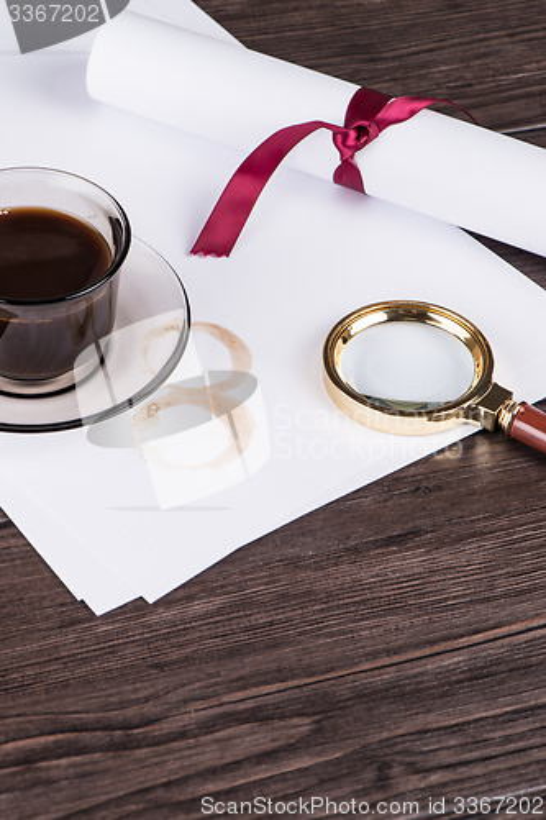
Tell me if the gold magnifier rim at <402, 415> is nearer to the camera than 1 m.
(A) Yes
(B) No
(A) Yes
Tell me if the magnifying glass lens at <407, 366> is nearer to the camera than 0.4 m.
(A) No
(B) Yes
(A) No
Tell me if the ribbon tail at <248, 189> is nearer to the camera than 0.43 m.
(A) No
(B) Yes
(A) No
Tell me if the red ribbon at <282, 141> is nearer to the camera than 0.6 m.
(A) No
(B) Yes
(A) No
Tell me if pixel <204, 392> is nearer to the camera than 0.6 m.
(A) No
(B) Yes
(A) No
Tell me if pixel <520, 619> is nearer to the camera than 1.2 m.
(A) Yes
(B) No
(A) Yes
